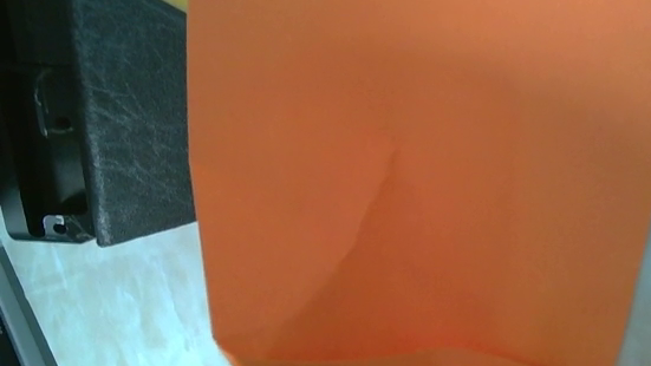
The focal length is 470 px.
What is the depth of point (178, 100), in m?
0.09
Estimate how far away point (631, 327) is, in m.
0.09
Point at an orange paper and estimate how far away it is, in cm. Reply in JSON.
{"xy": [476, 209], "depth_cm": 10.3}
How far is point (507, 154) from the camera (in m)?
0.10
